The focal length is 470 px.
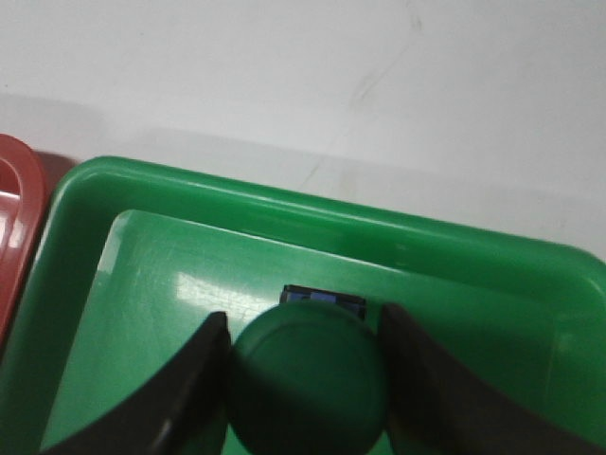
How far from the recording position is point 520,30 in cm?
22.3

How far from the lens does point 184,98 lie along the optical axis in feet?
0.828

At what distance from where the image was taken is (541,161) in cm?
20.7

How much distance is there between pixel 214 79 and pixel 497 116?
0.472 feet

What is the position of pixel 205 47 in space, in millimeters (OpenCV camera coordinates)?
(-52, -92, 257)

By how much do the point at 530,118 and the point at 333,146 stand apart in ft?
0.294

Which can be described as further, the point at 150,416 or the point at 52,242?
the point at 52,242

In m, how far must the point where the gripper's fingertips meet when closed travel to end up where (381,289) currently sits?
0.100

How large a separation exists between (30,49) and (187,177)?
155mm

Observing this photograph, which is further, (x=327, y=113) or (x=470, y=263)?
(x=327, y=113)

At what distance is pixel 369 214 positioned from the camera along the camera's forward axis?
0.190 meters

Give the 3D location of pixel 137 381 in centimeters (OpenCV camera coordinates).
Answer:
(-7.7, 7.8, 22.3)

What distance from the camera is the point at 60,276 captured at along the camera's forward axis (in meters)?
0.222

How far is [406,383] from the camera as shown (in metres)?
0.089

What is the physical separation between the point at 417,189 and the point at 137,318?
5.85 inches

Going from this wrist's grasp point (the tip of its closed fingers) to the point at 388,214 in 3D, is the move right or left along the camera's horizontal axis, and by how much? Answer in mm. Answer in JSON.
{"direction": "right", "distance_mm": 33}

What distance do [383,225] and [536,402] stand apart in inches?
3.69

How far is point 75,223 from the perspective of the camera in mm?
226

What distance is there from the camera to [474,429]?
64 millimetres

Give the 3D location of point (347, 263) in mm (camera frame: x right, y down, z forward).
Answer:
(22, 21, 215)

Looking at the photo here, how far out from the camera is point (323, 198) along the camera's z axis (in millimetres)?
198

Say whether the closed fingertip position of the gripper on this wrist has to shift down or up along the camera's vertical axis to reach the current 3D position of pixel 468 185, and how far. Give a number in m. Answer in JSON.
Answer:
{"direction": "up", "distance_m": 0.046}

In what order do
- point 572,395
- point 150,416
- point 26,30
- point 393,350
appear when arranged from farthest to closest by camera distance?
point 26,30 → point 572,395 → point 393,350 → point 150,416

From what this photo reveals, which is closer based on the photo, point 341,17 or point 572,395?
point 572,395

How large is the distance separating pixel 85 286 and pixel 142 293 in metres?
0.029

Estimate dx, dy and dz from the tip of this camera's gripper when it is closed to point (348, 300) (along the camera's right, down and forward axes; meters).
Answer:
(0.014, -0.003, 0.047)

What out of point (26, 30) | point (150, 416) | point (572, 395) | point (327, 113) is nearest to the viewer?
point (150, 416)
